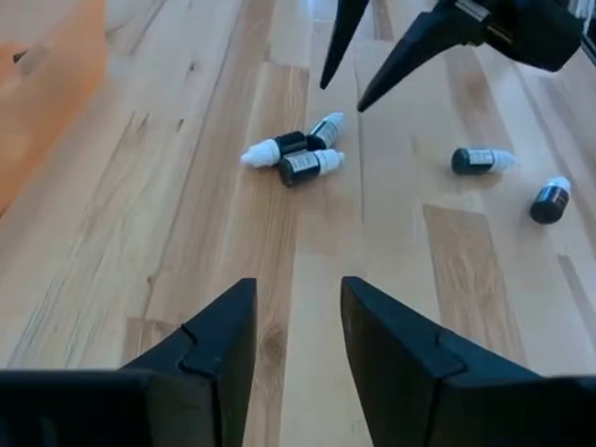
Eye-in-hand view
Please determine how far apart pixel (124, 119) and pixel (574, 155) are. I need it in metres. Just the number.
0.371
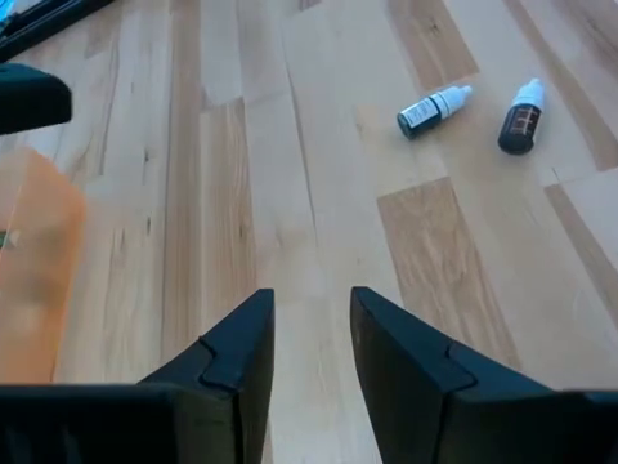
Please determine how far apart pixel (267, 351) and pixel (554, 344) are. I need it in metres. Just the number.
0.177
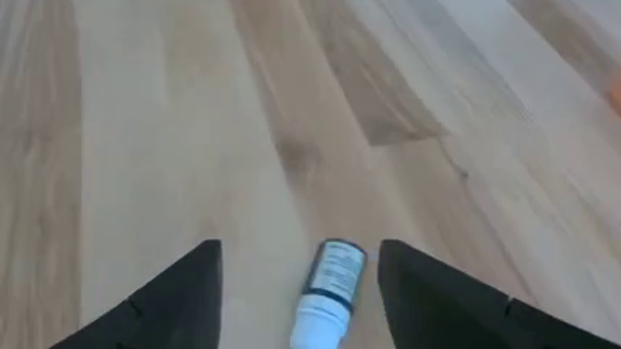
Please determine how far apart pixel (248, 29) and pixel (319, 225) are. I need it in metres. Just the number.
0.138
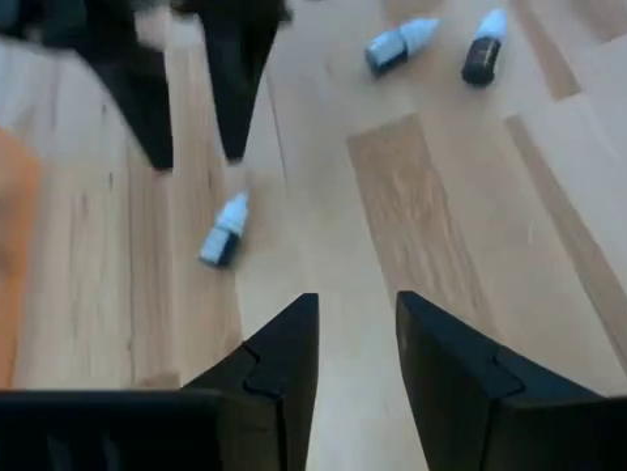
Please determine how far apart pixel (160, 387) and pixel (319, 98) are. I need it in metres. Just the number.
0.210
